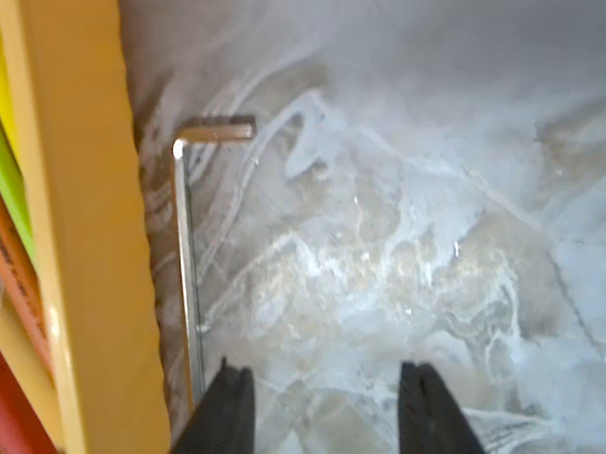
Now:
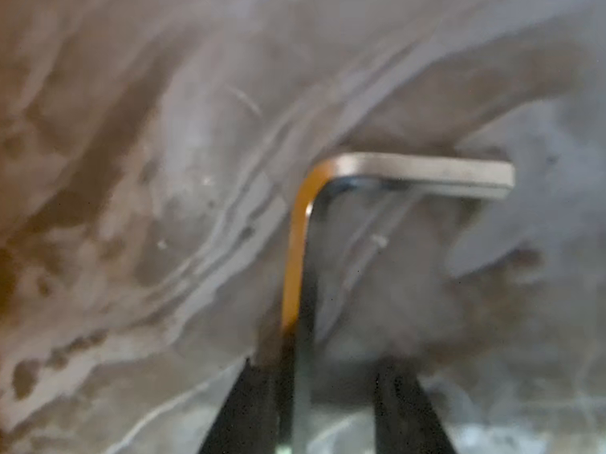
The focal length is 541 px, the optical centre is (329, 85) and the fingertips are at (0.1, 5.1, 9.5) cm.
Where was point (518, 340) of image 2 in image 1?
[325, 211]
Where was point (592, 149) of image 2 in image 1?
[338, 110]
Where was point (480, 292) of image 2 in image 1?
[303, 185]
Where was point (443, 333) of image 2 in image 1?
[290, 209]
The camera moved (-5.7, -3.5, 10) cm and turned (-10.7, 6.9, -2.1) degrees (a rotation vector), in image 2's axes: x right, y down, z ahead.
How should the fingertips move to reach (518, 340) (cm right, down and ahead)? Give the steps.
In image 1: (325, 211)
Lens distortion: small
Without the rotation = (325, 211) rotated by (10.7, -6.9, 2.1) degrees = (258, 107)
Parallax in x = 258 - 518 = -260 px
Pixels from centre = 258 - 329 = -71 px
Depth = (focal length × move right - pixels from centre × move ahead) / parallax = (541 × (-5.7) - (-71) × 10) / (-260) = (-3083.7 - (-710)) / (-260) = -2373.7 / (-260) = 9.1 cm
Right of the camera ≈ 3.2 cm
Down from the camera ≈ 4.0 cm
Offset = (right, down, depth) - fingertips = (3.2, 4.0, 9.1) - (0.1, 5.1, 9.5) = (3.1, -1.1, -0.4) cm
Between the fingers? maybe
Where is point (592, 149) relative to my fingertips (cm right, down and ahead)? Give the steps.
In image 1: (338, 110)
Lens distortion: small
Without the rotation = (338, 110) rotated by (10.7, -6.9, 2.1) degrees = (273, 7)
Parallax in x = 273 - 592 = -319 px
Pixels from centre = 273 - 329 = -56 px
Depth = (focal length × move right - pixels from centre × move ahead) / parallax = (541 × (-5.7) - (-56) × 10) / (-319) = (-3083.7 - (-560)) / (-319) = -2523.7 / (-319) = 7.9 cm
Right of the camera = (x - centre x) × depth / focal length = (592 - 329) × 7.9 / 541 = 3.8 cm
Down from the camera = (y - centre y) × depth / focal length = (149 - 85) × 7.9 / 541 = 0.9 cm
Offset = (right, down, depth) - fingertips = (3.8, 0.9, 7.9) - (0.1, 5.1, 9.5) = (3.7, -4.2, -1.6) cm
Between the fingers? no
